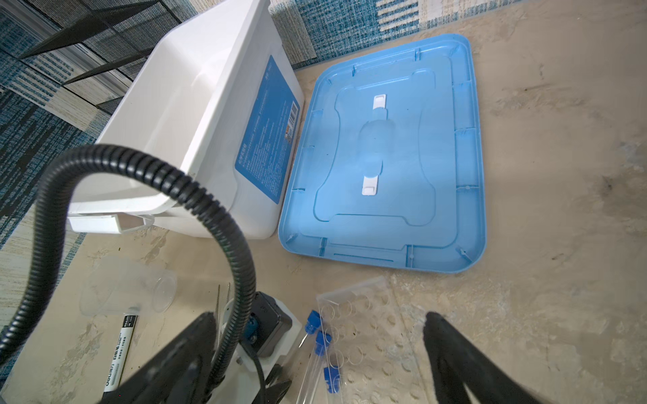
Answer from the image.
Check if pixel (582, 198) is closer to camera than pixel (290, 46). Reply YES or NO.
YES
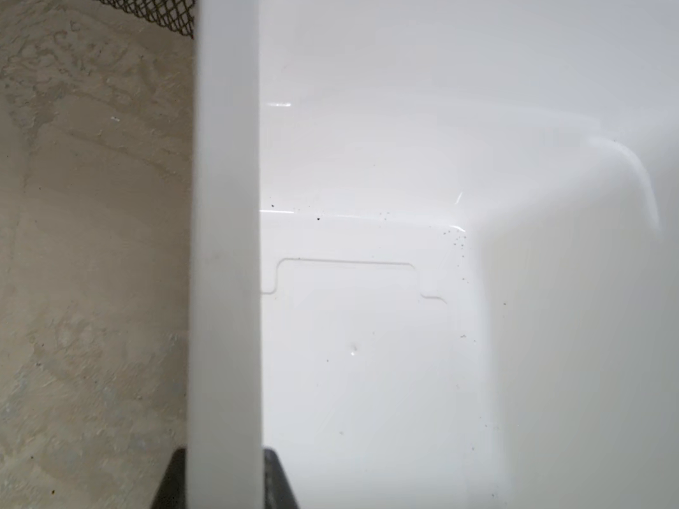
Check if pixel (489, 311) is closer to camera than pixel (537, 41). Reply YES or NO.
NO
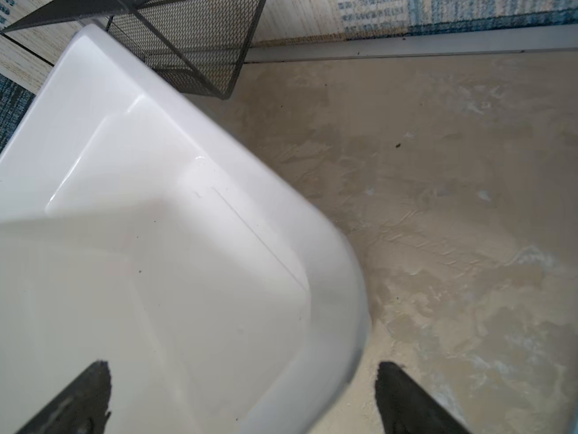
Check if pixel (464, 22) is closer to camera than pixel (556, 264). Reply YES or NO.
NO
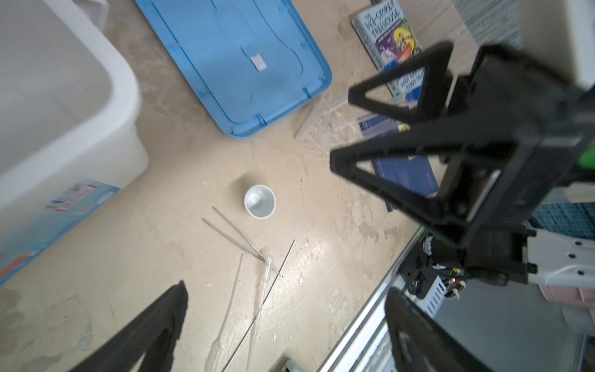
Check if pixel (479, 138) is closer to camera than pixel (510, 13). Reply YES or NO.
YES
